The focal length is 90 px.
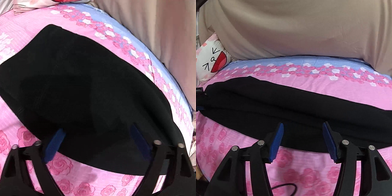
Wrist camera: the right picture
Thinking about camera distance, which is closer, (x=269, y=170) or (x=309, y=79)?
(x=269, y=170)

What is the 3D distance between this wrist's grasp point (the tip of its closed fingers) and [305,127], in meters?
0.073

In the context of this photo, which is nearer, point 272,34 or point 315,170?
point 315,170

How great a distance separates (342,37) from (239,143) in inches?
20.66

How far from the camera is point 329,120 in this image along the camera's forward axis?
0.200 meters

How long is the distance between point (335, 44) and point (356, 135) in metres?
0.387

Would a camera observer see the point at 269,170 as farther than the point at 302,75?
No

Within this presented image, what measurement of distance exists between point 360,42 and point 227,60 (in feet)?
3.052

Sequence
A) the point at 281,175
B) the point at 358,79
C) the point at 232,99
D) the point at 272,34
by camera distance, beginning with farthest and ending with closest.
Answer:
the point at 272,34 > the point at 358,79 > the point at 232,99 > the point at 281,175

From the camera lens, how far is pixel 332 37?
322 millimetres

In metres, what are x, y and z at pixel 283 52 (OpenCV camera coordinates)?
(-0.061, -0.254, 0.484)

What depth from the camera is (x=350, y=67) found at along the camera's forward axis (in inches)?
15.32

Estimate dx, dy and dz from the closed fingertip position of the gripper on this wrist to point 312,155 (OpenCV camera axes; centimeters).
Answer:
(2.1, 7.1, 2.9)

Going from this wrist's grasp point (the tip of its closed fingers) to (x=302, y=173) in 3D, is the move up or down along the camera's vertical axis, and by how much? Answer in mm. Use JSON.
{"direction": "down", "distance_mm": 97}

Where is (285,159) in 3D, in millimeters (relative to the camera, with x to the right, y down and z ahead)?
(-20, 120, 156)

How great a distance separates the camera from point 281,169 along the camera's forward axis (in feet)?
0.461

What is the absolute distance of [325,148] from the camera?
0.520ft

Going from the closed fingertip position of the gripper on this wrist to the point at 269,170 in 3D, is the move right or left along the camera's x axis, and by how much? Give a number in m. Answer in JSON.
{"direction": "left", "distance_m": 0.066}

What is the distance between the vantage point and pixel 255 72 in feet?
1.455

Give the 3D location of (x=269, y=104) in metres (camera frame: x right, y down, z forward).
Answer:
(-0.065, 0.016, 0.245)

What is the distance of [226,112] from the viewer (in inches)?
9.77

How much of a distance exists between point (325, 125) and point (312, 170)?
4.07 inches

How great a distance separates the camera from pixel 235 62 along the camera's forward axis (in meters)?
0.641

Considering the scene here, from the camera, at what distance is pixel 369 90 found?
272 millimetres

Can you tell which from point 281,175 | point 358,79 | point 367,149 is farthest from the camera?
point 358,79

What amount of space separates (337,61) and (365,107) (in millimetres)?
317

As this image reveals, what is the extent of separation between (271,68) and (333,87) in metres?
0.316
